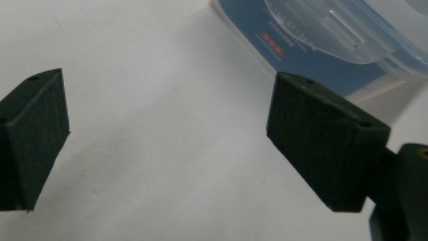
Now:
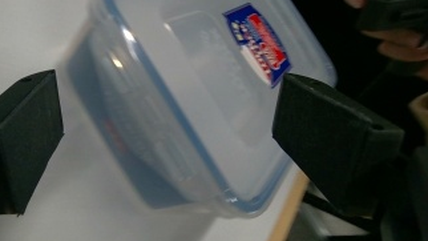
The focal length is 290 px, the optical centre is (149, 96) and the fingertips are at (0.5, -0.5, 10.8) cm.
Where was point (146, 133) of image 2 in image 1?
[312, 16]
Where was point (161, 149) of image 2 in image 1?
[328, 24]
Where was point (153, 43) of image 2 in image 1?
out of view
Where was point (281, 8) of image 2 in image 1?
out of view
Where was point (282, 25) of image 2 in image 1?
out of view
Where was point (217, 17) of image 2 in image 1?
out of view
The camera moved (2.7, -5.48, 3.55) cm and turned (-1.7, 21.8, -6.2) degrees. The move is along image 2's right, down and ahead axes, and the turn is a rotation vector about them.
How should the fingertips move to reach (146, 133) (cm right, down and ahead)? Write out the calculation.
Same point in image 1: (312, 16)
Lens distortion: small
Without the rotation = (312, 16) rotated by (1.7, -21.8, 6.2) degrees = (195, 28)
Shift in y = 28 - 133 = -105 px
Pixels from centre = 28 - 96 = -68 px
Depth = (focal length × move down - pixels from centre × move ahead) / shift = (290 × (-5.48) - (-68) × 3.55) / (-105) = (-1589.2 - (-241.4)) / (-105) = -1347.8 / (-105) = 12.8 cm
Right of the camera = (x - centre x) × depth / focal length = (146 - 149) × 12.8 / 290 = -0.1 cm
Down from the camera = (y - centre y) × depth / focal length = (133 - 96) × 12.8 / 290 = 1.6 cm
From the fingertips = (right, down, depth) - fingertips = (-0.1, 1.6, 12.8) - (0.5, -0.5, 10.8) = (-0.6, 2.1, 2.0) cm
Is that point where the fingertips would close? no
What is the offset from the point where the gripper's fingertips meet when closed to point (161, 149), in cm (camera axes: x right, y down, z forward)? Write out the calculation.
Same point in image 1: (328, 24)
Lens distortion: small
Without the rotation = (328, 24) rotated by (1.7, -21.8, 6.2) degrees = (206, 37)
Shift in y = 37 - 149 = -112 px
Pixels from centre = 37 - 96 = -59 px
Depth = (focal length × move down - pixels from centre × move ahead) / shift = (290 × (-5.48) - (-59) × 3.55) / (-112) = (-1589.2 - (-209.45)) / (-112) = -1379.75 / (-112) = 12.3 cm
Right of the camera = (x - centre x) × depth / focal length = (161 - 149) × 12.3 / 290 = 0.5 cm
Down from the camera = (y - centre y) × depth / focal length = (149 - 96) × 12.3 / 290 = 2.2 cm
From the fingertips = (right, down, depth) - fingertips = (0.5, 2.2, 12.3) - (0.5, -0.5, 10.8) = (0.0, 2.7, 1.5) cm
Is that point where the fingertips would close? no
